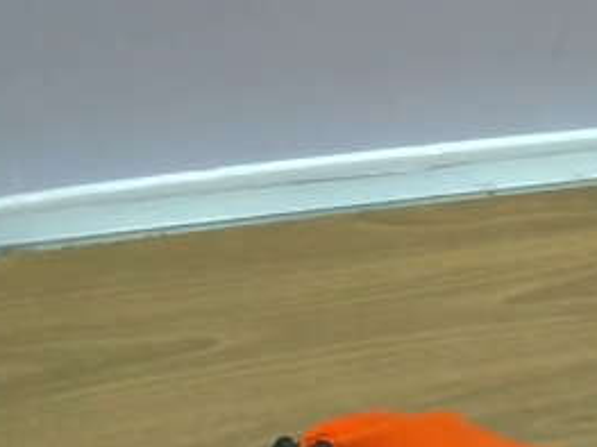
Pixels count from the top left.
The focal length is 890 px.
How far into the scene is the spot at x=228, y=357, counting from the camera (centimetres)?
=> Around 43.5 cm.
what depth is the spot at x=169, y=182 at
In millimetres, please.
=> Around 515 mm.
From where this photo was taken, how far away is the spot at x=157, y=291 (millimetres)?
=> Around 462 mm.
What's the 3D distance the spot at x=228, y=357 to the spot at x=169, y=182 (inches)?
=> Around 4.9 in.
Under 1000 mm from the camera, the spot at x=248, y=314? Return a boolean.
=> True
